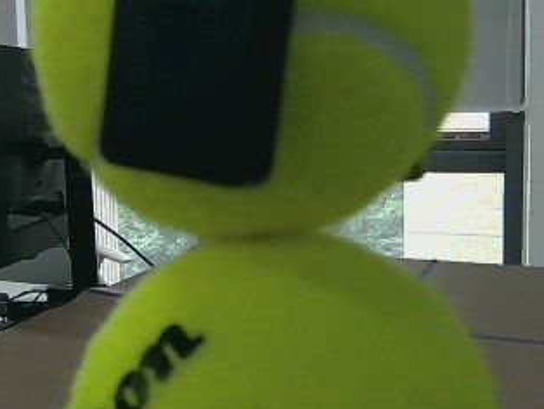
For my depth test, please say which of the point at [89, 309] and the point at [463, 16] is the farther object. -> point at [89, 309]
For my depth test, please say which of the point at [25, 127] and the point at [310, 170] is the farther object. -> point at [25, 127]
How far is the point at [239, 106] from where the picture was taken (millimeters)? -> 129
Depth reading at the point at [224, 77] (millimeters)? -> 130
What depth does the camera see the point at [343, 165] at (millimeters)? -> 144
